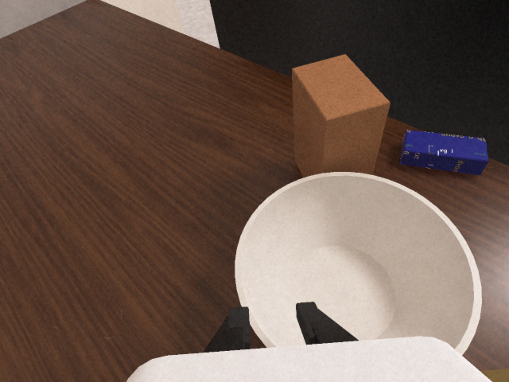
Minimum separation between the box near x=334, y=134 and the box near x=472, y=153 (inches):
1.8 inches
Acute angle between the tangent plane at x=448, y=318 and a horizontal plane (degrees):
65°
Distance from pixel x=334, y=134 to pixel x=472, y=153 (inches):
5.9 inches
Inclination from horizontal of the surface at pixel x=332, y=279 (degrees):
0°
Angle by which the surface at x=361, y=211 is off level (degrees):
58°
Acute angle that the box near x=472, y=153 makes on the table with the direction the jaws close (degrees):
22°
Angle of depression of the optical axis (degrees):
51°
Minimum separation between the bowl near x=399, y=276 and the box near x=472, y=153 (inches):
3.2 inches
